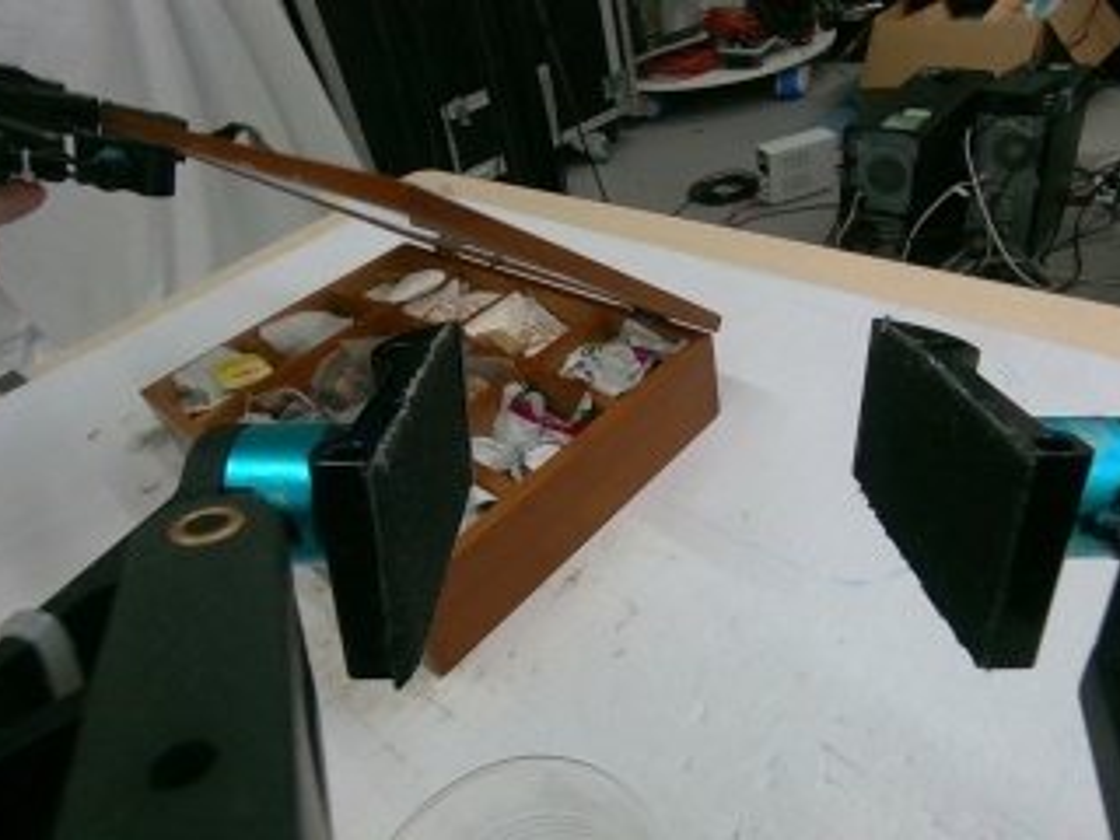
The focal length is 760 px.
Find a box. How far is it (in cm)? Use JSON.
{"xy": [922, 40], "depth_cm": 224.2}
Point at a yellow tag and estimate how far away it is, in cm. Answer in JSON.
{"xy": [246, 369], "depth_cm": 42.7}
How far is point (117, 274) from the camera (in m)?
1.636
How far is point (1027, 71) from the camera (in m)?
1.638
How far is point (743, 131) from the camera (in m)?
2.570
